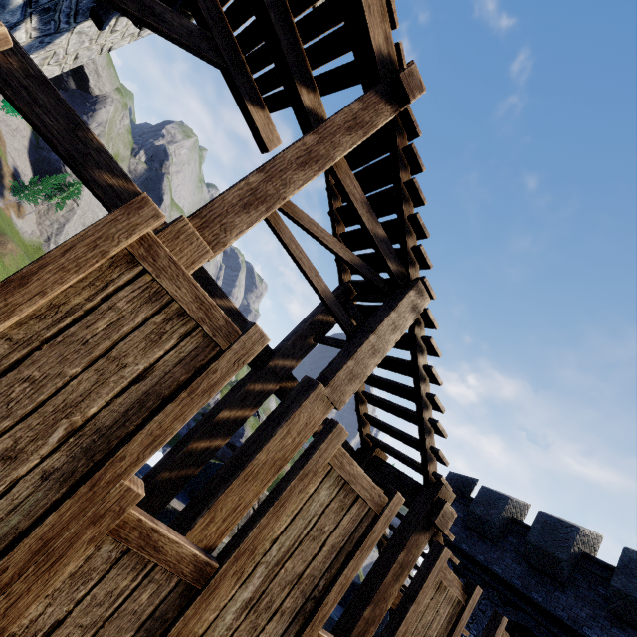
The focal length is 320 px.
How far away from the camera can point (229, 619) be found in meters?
2.17

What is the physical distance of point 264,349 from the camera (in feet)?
14.9

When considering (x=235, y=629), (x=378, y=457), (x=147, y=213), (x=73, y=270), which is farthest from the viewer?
(x=378, y=457)

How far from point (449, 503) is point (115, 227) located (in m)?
5.05

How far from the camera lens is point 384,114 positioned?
11.3ft

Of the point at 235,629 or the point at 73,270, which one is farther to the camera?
the point at 235,629

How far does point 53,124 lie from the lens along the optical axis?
2988 mm

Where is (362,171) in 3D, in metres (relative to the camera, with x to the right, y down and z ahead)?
(0.61, -2.01, 4.35)

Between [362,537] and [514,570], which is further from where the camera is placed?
[514,570]

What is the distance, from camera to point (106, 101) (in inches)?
2805

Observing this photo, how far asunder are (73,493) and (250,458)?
151cm

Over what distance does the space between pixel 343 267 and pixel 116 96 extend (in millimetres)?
98116

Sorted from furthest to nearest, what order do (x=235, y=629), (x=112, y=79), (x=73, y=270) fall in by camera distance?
(x=112, y=79)
(x=235, y=629)
(x=73, y=270)

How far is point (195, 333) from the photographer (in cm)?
190

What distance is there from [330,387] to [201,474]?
453 centimetres

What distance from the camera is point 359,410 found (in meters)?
5.54

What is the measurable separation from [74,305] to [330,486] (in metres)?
2.15

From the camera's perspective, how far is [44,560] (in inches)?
61.4

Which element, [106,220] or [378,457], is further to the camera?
[378,457]

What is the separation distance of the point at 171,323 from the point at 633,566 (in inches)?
551

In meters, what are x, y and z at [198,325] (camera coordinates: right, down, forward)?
(-0.72, 0.04, 1.92)

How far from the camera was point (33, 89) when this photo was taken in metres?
2.88

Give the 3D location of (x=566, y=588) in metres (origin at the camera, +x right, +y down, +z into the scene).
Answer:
(7.80, 8.48, 10.00)
